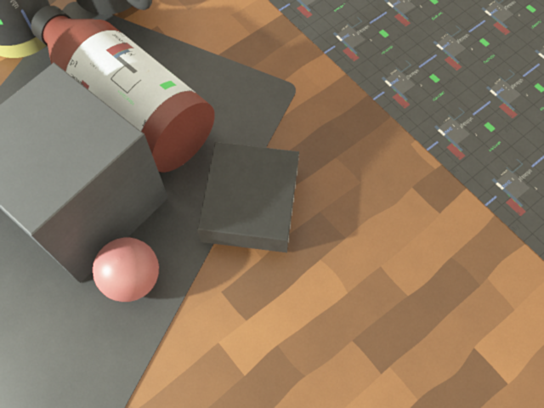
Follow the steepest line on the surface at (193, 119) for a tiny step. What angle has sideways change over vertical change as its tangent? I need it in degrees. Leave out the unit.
0
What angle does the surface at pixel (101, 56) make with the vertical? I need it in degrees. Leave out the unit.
84
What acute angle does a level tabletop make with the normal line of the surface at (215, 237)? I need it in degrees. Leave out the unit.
0
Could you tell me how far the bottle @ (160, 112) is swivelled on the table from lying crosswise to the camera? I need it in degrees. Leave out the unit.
43
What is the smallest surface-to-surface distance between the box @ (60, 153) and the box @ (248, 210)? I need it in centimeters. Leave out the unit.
3.1
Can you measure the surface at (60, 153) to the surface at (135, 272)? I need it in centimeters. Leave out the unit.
8.7
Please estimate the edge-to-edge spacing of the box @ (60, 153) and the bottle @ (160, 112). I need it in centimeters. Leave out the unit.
0.4
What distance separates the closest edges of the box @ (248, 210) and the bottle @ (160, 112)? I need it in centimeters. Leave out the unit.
1.5
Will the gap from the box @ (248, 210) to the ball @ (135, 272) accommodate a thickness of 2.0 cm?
Yep
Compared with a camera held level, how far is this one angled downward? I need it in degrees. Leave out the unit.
65
